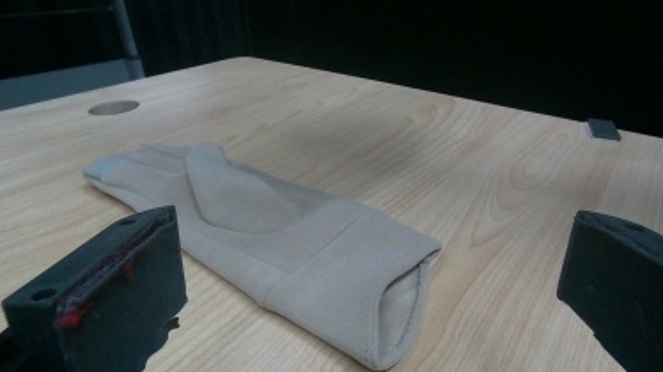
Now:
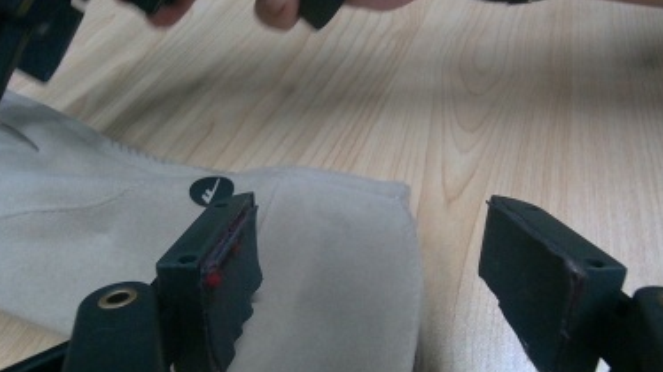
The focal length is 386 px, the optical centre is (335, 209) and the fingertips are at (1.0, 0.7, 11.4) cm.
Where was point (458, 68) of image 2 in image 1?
[509, 171]
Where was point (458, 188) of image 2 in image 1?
[483, 239]
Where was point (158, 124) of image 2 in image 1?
[278, 159]
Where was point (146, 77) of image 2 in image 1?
[278, 132]
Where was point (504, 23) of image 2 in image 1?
[558, 152]
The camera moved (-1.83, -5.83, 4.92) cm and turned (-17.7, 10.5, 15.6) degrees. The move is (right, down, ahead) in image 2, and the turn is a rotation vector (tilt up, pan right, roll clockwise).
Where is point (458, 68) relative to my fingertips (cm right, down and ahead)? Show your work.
In image 1: (509, 171)
Lens distortion: small
With the camera's turn undone = (509, 171) rotated by (17.7, -10.5, -15.6) degrees = (409, 11)
Parallax in y = 11 − 68 = -57 px
Pixels from centre = 11 − 209 = -198 px
Depth = (focal length × move down − pixels from centre × move ahead) / parallax = (386 × (-5.83) − (-198) × 4.92) / (-57) = (-2250.38 − (-974.16)) / (-57) = -1276.22 / (-57) = 22.4 cm
Right of the camera = (x − centre x) × depth / focal length = (458 − 335) × 22.4 / 386 = 7.1 cm
Down from the camera = (y − centre y) × depth / focal length = (68 − 209) × 22.4 / 386 = -8.2 cm
Offset = (right, down, depth) − fingertips = (7.1, -8.2, 22.4) − (1.0, 0.7, 11.4) = (6.1, -8.9, 11.0) cm
If I closed now, would that point be between the fingertips? no
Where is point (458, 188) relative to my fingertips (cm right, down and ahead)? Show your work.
In image 1: (483, 239)
Lens distortion: small
With the camera's turn undone = (483, 239) rotated by (17.7, -10.5, -15.6) degrees = (397, 89)
Parallax in y = 89 − 188 = -99 px
Pixels from centre = 89 − 209 = -120 px
Depth = (focal length × move down − pixels from centre × move ahead) / parallax = (386 × (-5.83) − (-120) × 4.92) / (-99) = (-2250.38 − (-590.4)) / (-99) = -1659.98 / (-99) = 16.8 cm
Right of the camera = (x − centre x) × depth / focal length = (458 − 335) × 16.8 / 386 = 5.4 cm
Down from the camera = (y − centre y) × depth / focal length = (188 − 209) × 16.8 / 386 = -0.9 cm
Offset = (right, down, depth) − fingertips = (5.4, -0.9, 16.8) − (1.0, 0.7, 11.4) = (4.4, -1.6, 5.4) cm
If I closed now, would that point be between the fingertips? no
